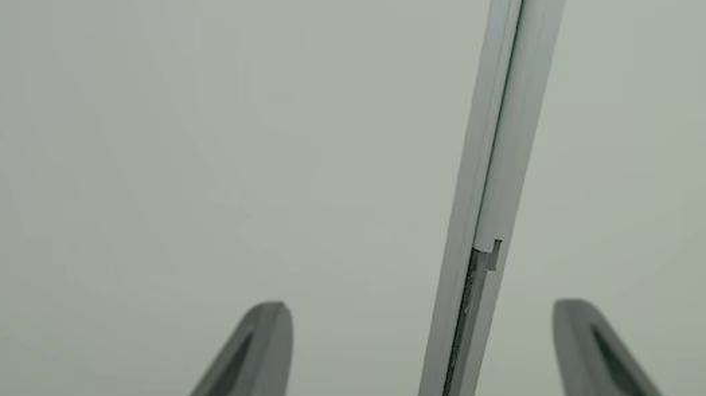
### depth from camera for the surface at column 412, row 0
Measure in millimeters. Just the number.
597

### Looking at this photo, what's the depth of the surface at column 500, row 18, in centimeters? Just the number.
61

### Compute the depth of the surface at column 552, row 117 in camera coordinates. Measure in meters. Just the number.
0.64

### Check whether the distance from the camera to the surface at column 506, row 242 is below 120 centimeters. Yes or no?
yes

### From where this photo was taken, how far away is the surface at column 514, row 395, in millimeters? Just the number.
705

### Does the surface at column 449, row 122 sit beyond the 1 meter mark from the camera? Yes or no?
no

